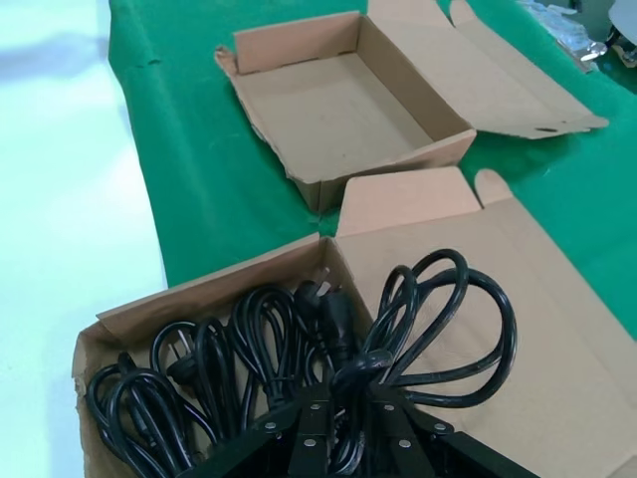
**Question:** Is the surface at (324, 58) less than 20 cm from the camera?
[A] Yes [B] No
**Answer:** B

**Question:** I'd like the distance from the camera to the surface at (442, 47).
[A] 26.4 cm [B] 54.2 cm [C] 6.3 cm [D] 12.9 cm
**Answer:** B

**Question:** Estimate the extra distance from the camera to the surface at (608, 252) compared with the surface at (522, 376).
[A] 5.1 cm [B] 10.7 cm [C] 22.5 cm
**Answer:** B

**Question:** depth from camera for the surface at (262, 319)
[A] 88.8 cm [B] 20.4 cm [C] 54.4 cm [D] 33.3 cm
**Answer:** D

